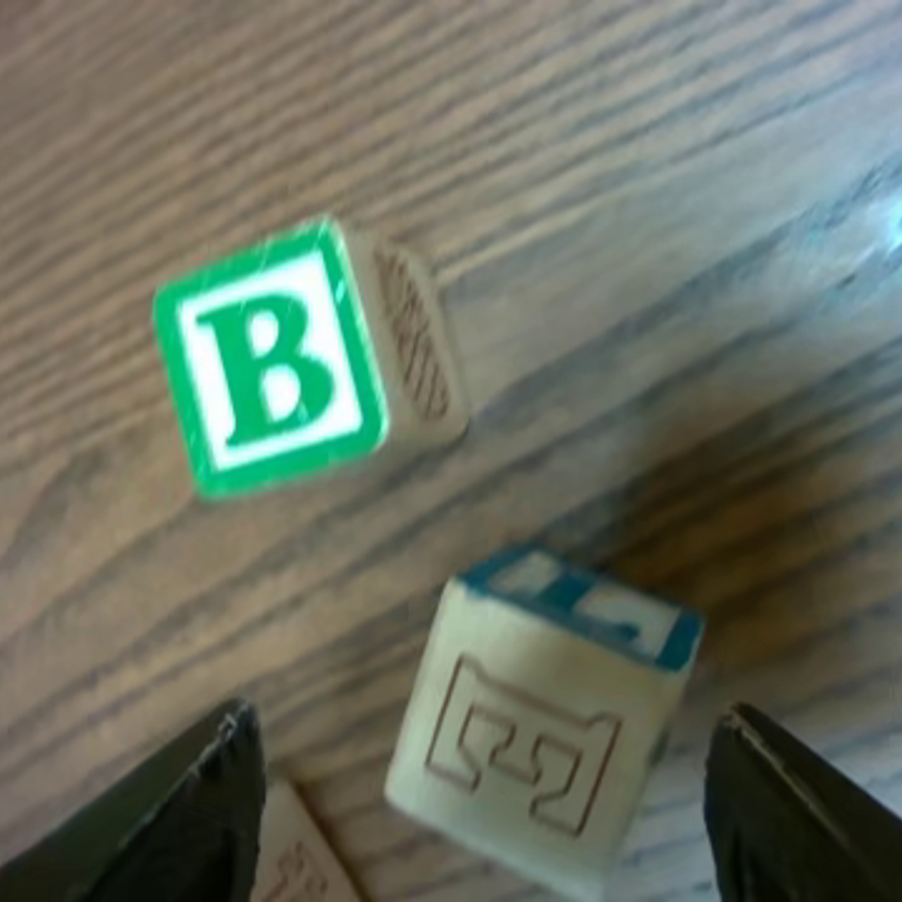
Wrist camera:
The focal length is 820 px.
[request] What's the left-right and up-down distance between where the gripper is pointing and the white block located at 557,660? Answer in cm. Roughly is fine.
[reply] Right 1 centimeter, then up 1 centimeter.
